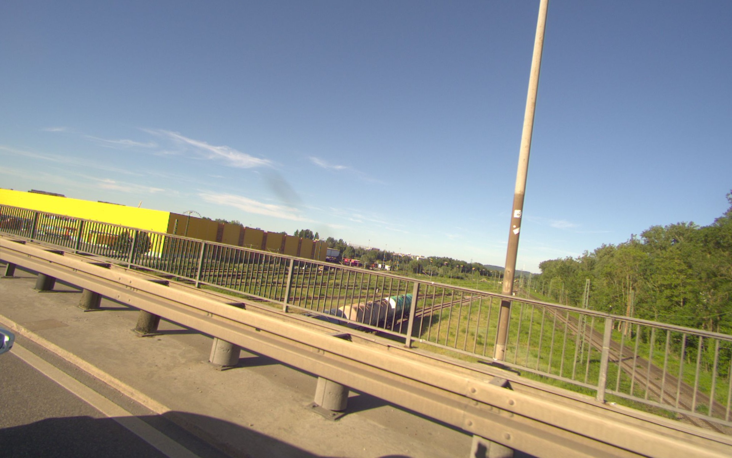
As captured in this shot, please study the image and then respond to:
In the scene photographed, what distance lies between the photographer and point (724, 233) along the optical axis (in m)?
58.4

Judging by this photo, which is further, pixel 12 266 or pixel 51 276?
pixel 12 266

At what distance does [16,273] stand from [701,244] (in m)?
87.9

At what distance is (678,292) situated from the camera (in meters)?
76.8

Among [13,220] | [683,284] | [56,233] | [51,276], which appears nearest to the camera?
[51,276]

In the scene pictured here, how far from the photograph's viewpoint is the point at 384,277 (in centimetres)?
591

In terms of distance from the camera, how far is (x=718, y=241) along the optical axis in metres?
63.7

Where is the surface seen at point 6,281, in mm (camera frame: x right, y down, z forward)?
(-5768, 656, 6011)

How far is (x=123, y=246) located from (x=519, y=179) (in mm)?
9286

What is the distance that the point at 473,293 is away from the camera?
5216mm

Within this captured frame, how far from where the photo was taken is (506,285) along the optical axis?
5.34 metres

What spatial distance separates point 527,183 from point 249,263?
5228 mm

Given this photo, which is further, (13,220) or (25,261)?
(13,220)

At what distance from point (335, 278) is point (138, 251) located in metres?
5.77

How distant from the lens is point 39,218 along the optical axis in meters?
11.5

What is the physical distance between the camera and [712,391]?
1868 inches

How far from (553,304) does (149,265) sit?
28.3 feet

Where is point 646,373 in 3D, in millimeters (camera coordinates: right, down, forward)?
(39520, 18252, 53440)

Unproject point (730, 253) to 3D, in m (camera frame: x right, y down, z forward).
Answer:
(58.07, 2.20, 60.27)

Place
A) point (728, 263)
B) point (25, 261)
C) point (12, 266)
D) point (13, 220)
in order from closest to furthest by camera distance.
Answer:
point (25, 261)
point (12, 266)
point (13, 220)
point (728, 263)

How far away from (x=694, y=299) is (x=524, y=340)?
1254 inches

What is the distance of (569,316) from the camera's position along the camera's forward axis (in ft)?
15.2

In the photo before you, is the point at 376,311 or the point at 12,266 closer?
the point at 12,266
